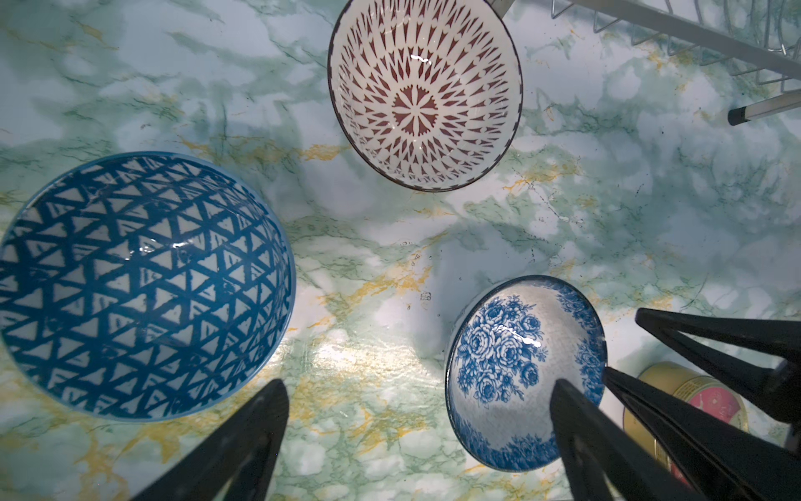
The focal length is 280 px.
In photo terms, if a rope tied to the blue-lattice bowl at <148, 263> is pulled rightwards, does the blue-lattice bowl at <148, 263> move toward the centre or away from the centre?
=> toward the centre
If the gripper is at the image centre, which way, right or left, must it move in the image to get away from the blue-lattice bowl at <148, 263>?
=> right
